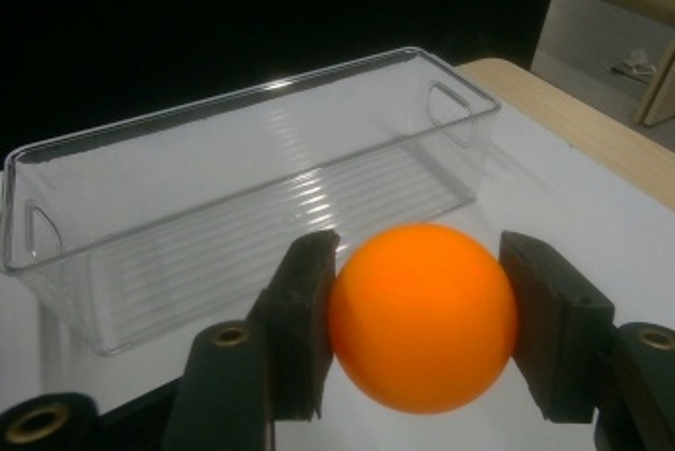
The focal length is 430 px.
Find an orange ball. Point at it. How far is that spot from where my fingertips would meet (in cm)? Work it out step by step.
Where the fingertips would meet: pixel (411, 258), depth ~ 11.2 cm
Orange ball: pixel (422, 303), depth ~ 7.1 cm
Ahead = object depth - fingertip depth = 7.1 - 11.2 = -4.1 cm
Right of the fingertips ~ -0.1 cm
Down from the fingertips ~ 0.5 cm
Distance = sqrt(ahead**2 + right**2 + down**2) = sqrt((-4.1)**2 + (-0.1)**2 + 0.5**2) = 4.1 cm
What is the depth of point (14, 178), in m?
0.212
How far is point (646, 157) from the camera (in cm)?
37.1
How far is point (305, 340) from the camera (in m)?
0.070
